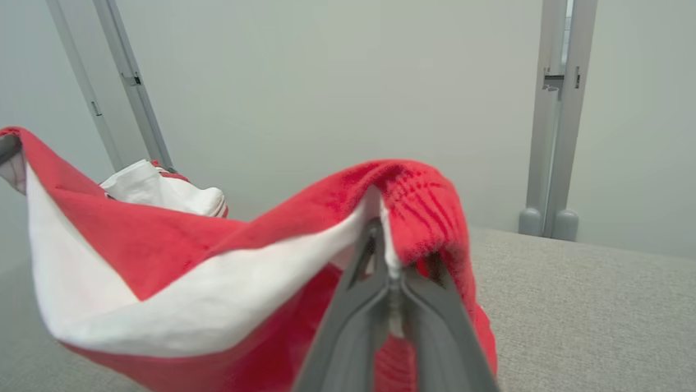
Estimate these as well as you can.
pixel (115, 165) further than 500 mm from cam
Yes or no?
Yes
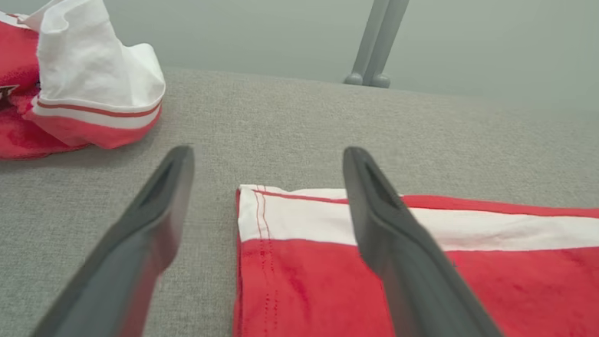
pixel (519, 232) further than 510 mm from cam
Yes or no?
No
